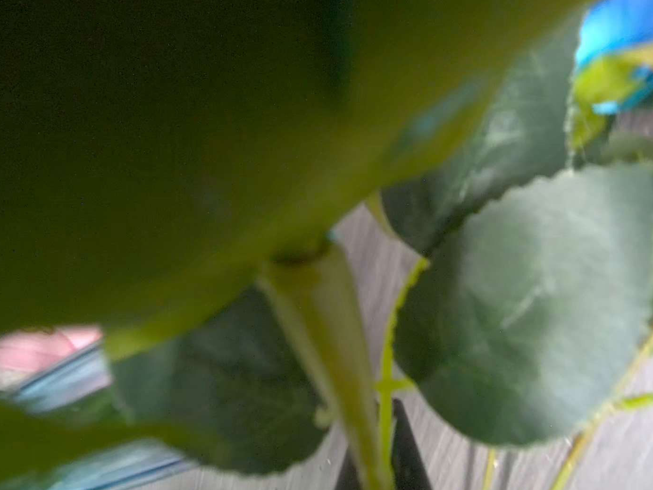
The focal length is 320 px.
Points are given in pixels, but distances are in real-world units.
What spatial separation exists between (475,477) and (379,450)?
0.128 m

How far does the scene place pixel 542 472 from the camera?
0.133 metres

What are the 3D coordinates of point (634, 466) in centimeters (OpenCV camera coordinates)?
(12.4, 8.4, 11.1)

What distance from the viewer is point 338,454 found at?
21.0 centimetres

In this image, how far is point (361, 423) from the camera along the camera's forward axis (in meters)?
0.061

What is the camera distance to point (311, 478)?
0.228m

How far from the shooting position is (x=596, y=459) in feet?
0.391

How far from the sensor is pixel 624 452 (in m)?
0.113

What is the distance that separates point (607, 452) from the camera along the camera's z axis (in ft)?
0.381

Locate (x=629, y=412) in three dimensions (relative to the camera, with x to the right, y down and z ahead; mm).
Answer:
(122, 64, 111)

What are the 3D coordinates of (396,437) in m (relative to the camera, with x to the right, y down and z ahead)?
(0.017, 0.043, 0.074)

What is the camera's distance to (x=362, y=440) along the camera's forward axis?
6.1 centimetres

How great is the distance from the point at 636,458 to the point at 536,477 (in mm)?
42

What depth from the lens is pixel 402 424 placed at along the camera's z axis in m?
0.077
